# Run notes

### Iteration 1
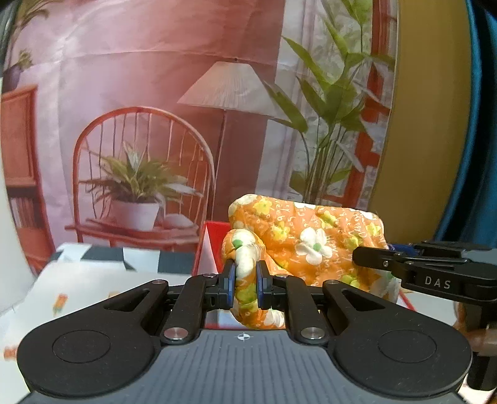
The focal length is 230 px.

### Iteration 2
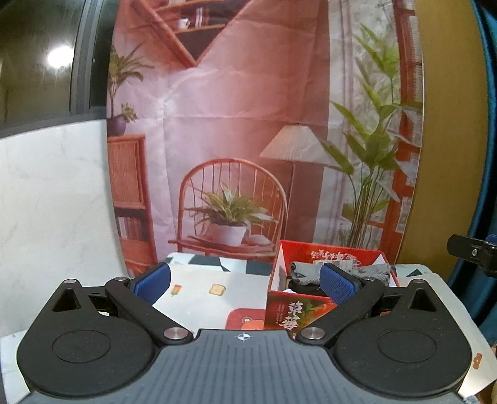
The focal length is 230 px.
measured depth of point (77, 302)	2.7 in
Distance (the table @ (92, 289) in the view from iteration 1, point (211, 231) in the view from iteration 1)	10.4 in
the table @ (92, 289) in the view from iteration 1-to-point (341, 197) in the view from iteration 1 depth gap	12.8 in
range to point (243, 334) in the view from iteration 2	2.4 in
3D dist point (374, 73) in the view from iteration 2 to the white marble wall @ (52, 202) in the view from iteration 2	56.5 in
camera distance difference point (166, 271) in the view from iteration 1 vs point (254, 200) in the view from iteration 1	9.6 in
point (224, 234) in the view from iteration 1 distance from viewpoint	16.3 in
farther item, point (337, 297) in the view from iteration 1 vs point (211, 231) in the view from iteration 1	point (211, 231) in the view from iteration 1
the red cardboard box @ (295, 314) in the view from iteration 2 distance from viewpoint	17.5 in
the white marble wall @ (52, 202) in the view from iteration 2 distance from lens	31.9 in
